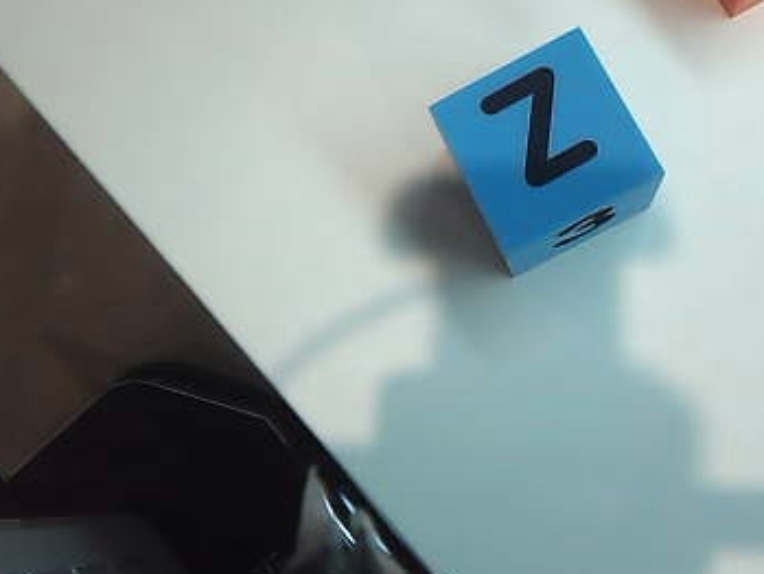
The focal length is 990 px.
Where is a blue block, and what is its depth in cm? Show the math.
Position in the image: (557, 161)
Edges: (471, 192), (626, 110)
Size in the image = √((626 - 471)² + (192 - 110)²) = 175 px
Physical size ≈ 4.9 cm
Depth = focal length × physical size / size in the image = 990 × 4.9 / 175 = 27.7 cm
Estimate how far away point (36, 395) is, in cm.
108.9
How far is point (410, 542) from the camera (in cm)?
30.8
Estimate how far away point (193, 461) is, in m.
0.933
